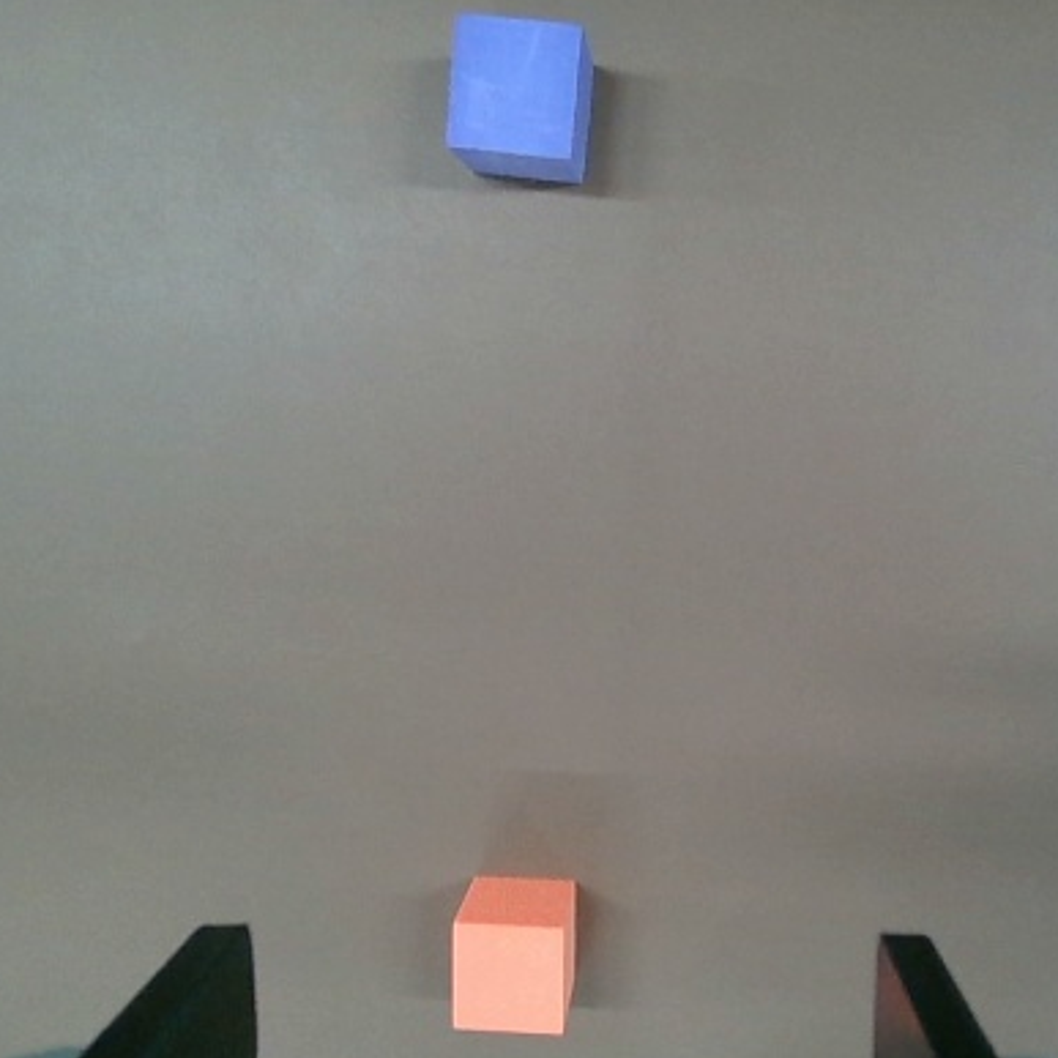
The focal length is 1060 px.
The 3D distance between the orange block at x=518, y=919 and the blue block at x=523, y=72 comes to 0.428 m.
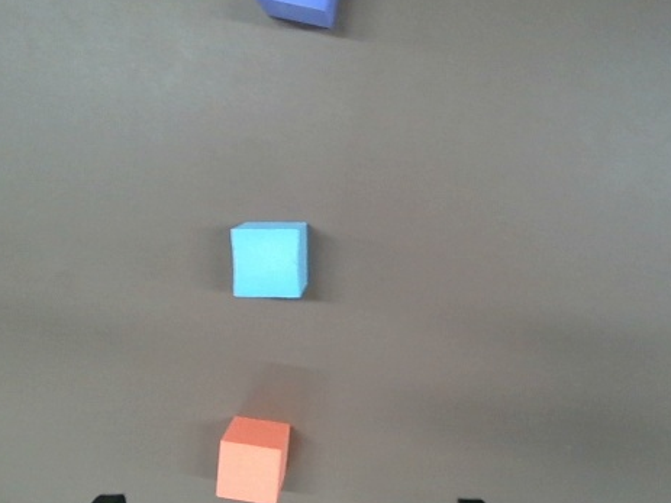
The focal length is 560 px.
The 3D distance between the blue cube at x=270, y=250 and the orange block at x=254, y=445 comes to 0.196 m.
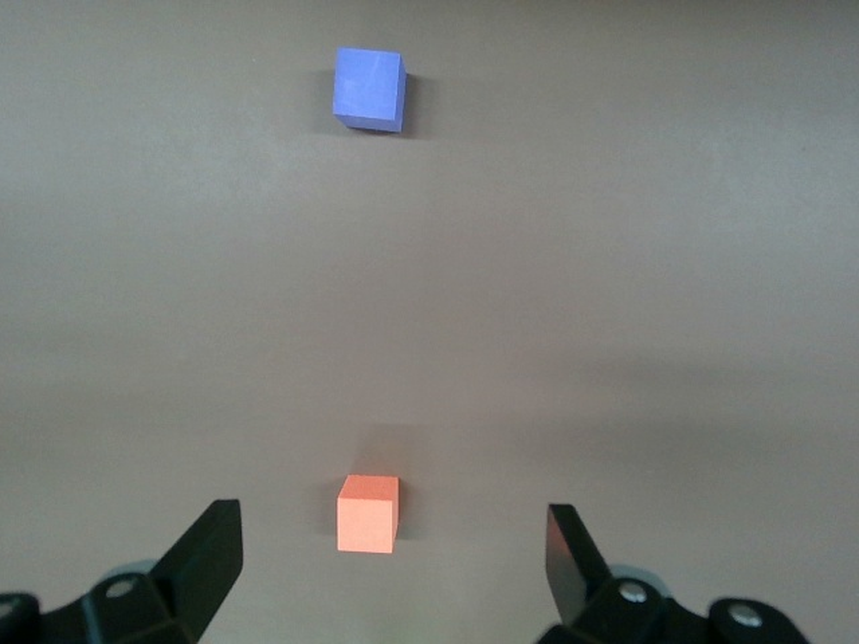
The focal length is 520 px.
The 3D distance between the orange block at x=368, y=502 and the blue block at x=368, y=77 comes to 0.430 m.
